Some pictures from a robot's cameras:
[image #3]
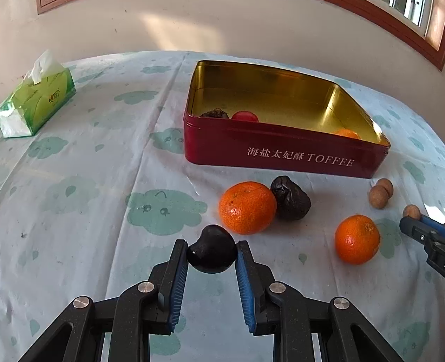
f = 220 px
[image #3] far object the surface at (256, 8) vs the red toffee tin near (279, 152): surface at (256, 8)
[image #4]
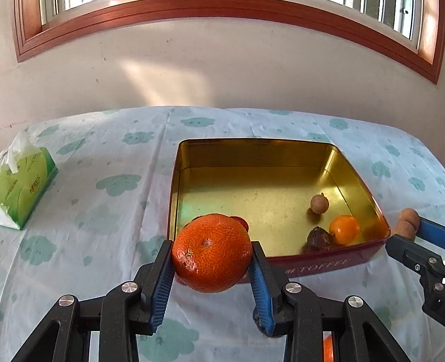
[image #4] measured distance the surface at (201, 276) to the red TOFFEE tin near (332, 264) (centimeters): 16.1
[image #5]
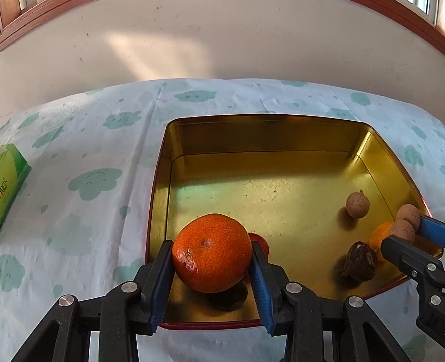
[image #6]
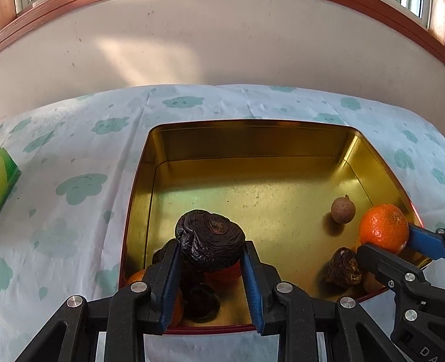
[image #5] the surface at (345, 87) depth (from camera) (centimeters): 49.3
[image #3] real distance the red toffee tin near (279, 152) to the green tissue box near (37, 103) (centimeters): 33.3
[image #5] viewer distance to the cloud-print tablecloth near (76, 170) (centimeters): 22.3
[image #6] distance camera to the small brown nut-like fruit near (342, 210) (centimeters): 17.4
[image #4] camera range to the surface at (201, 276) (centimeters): 9.2
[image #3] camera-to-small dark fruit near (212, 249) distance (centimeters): 10.8
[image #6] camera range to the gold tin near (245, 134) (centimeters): 21.8
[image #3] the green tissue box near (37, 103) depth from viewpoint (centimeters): 21.2
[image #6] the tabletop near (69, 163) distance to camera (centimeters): 23.3
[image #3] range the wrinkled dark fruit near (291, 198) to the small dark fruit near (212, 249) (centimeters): 7.9
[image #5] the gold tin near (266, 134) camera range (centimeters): 22.3
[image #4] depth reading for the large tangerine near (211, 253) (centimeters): 9.4
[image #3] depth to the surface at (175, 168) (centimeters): 20.1
